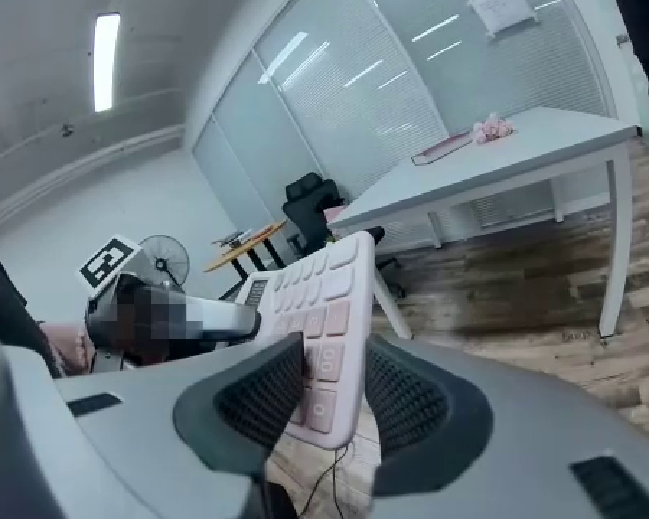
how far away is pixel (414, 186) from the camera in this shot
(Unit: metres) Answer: It's 0.705 metres away.
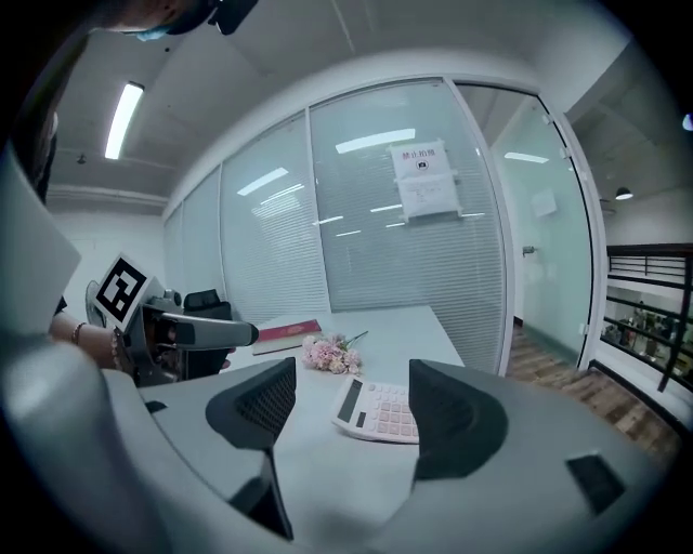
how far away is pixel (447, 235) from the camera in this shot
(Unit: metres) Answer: It's 0.830 metres away.
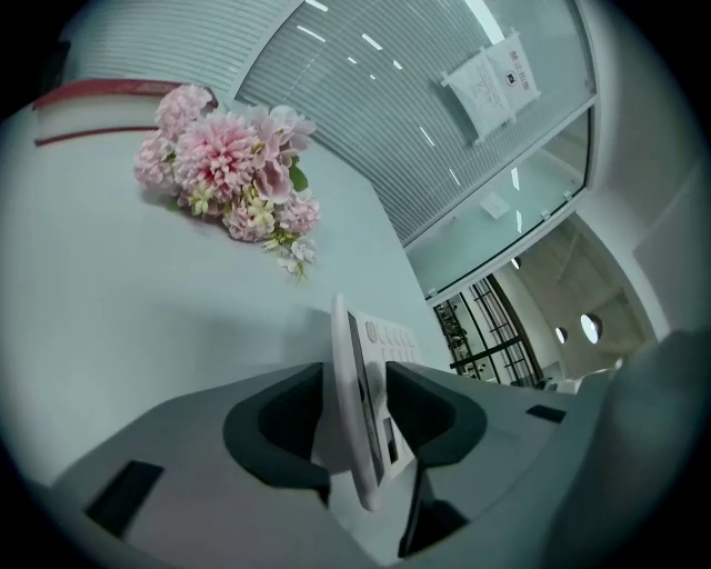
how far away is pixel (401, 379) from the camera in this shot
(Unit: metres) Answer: It's 0.077 metres away.
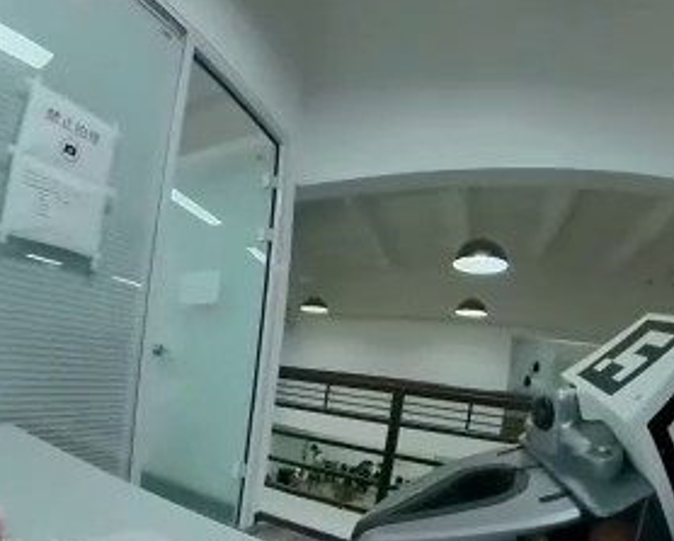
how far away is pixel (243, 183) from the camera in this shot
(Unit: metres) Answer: It's 2.158 metres away.
